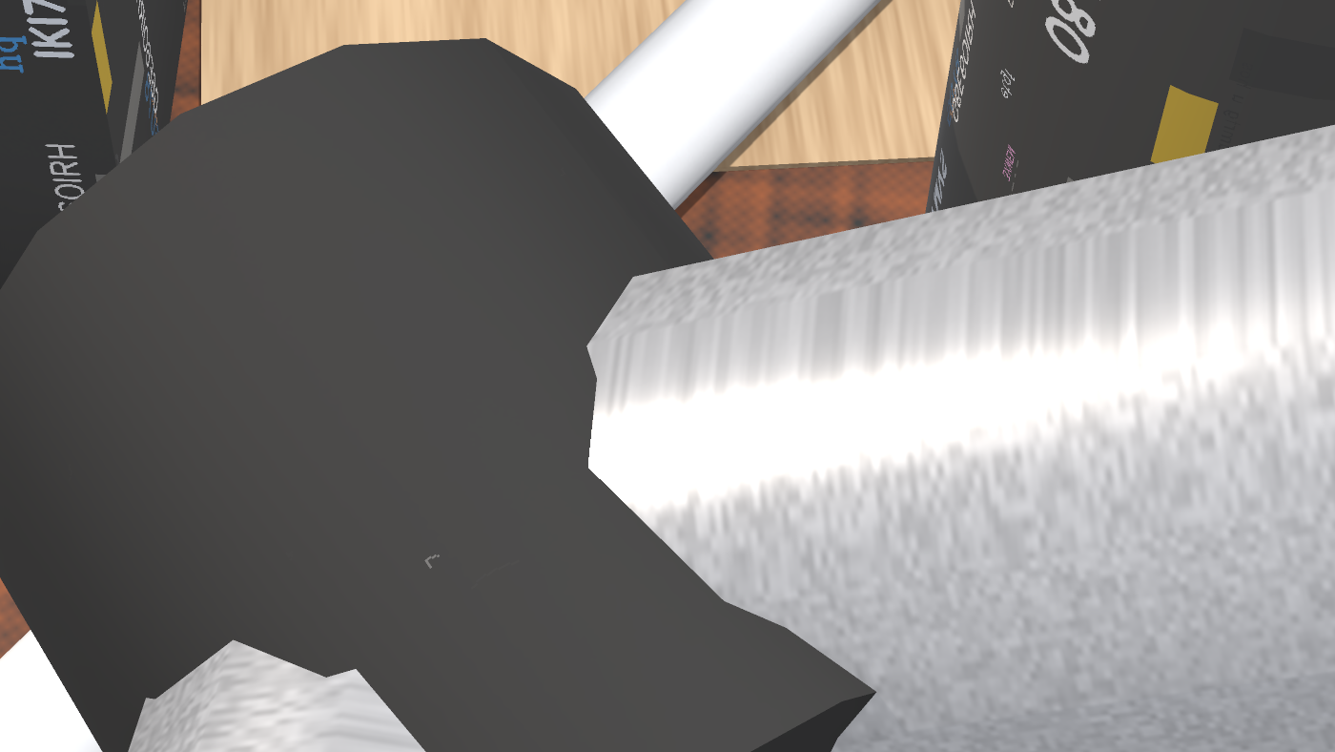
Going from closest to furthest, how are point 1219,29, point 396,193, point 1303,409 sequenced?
point 1303,409
point 396,193
point 1219,29

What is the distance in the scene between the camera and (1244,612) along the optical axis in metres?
0.256

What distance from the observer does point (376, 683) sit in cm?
27.5

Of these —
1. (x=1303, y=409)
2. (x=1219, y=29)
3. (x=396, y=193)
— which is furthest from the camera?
(x=1219, y=29)

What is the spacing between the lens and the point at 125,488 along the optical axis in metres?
0.297

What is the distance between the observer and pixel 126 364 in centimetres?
29.8

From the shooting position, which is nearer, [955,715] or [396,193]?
[955,715]

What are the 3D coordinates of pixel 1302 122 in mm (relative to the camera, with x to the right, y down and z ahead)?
(81, -32, 368)

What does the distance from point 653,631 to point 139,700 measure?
2.33 inches

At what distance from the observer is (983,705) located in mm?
268

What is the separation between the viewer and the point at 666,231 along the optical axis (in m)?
0.321

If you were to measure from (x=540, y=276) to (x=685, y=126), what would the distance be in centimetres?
20.2

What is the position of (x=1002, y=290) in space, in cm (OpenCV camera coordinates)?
(3.2, -0.8, 27.2)

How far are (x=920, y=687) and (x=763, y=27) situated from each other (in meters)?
0.256

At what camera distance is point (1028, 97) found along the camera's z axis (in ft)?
1.297

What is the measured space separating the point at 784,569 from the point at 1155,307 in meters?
0.042

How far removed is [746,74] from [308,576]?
0.240m

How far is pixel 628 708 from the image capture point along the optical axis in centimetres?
26.7

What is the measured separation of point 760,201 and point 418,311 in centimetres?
23.0

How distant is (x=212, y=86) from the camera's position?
528 millimetres

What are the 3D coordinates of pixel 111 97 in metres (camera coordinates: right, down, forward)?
(-0.089, -0.044, 0.461)

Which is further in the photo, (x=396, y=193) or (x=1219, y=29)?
(x=1219, y=29)
